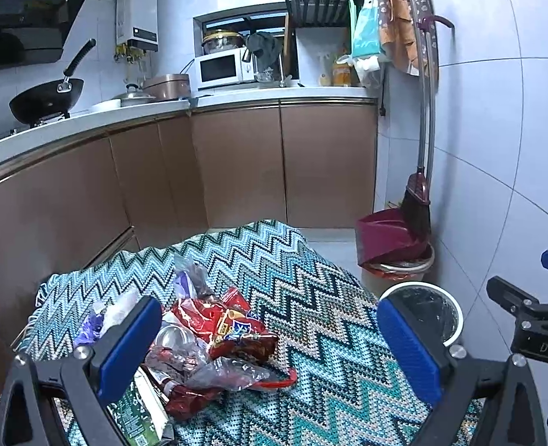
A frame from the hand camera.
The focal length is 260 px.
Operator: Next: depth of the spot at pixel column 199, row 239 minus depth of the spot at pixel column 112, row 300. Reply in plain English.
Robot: From the viewpoint, the spot at pixel column 199, row 239 is farther than the spot at pixel column 112, row 300 by approximately 16.6 centimetres.
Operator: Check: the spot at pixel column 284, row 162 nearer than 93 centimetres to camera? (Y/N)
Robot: N.
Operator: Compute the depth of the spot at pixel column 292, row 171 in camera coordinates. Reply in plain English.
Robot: The picture puts the spot at pixel column 292, row 171 at a depth of 123.3 centimetres.
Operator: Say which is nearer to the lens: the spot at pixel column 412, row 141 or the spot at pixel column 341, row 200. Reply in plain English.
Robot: The nearer to the camera, of the spot at pixel column 412, row 141 and the spot at pixel column 341, row 200, is the spot at pixel column 412, row 141.
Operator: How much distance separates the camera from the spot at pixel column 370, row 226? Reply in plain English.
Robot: The spot at pixel column 370, row 226 has a depth from the camera of 90.2 centimetres.
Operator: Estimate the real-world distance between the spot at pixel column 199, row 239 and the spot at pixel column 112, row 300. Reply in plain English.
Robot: The spot at pixel column 112, row 300 lies at a distance from the spot at pixel column 199, row 239 of about 23.2 centimetres.
